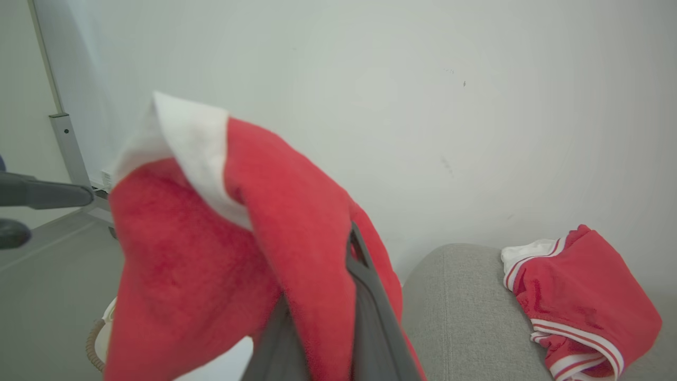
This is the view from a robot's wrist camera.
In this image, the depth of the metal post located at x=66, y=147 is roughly 69.9 centimetres.
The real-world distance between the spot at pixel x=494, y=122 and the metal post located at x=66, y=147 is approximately 110.6 centimetres.
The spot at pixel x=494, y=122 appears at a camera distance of 48.6 centimetres.
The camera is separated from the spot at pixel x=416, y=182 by 58.8 centimetres.
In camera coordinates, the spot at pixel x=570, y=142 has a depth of 45.8 centimetres.
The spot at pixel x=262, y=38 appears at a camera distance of 55.8 centimetres.
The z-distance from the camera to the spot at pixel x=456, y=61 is 46.4 centimetres.
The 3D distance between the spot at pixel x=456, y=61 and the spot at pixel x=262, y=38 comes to 41.3 centimetres.
